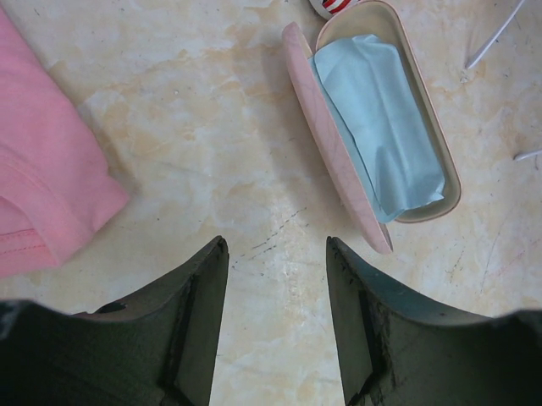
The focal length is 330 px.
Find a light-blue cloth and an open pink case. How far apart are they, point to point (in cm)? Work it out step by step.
Light-blue cloth: at (381, 118), depth ≈ 24.6 cm
Open pink case: at (334, 161), depth ≈ 19.6 cm
Offset in the image plane ≈ 5.8 cm
Depth offset = 24.6 − 19.6 = 5.0 cm
Distance = √(offset in the image plane² + depth offset²) = √(5.8² + 5.0²) = 7.7 cm
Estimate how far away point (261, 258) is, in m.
0.229
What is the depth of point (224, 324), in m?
0.220
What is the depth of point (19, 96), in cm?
16.8
